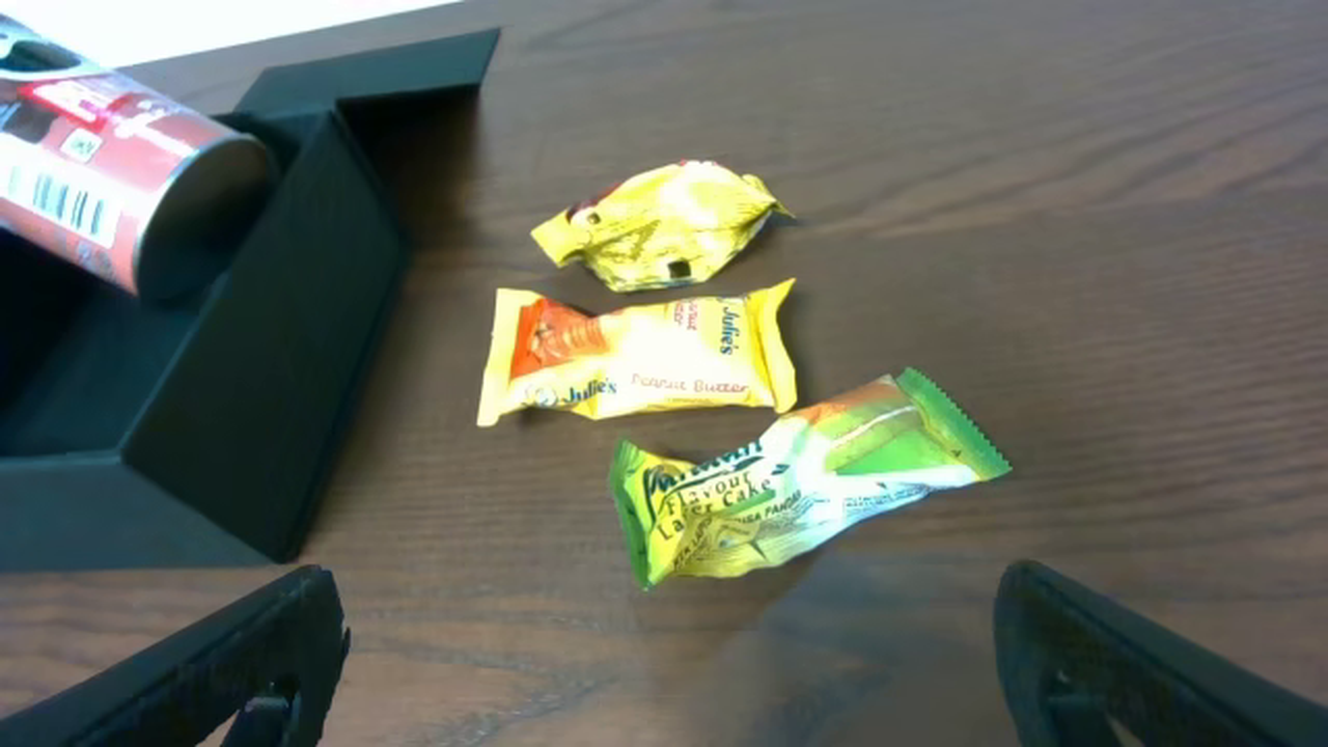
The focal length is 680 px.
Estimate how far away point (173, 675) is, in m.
0.07
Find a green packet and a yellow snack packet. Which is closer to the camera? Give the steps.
Green packet: pixel (860, 453), depth ≈ 20.9 cm
Yellow snack packet: pixel (679, 353), depth ≈ 25.2 cm
Comparison: 20.9 < 25.2
Closer to the camera: green packet
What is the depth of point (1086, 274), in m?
0.26
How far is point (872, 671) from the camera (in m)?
0.19
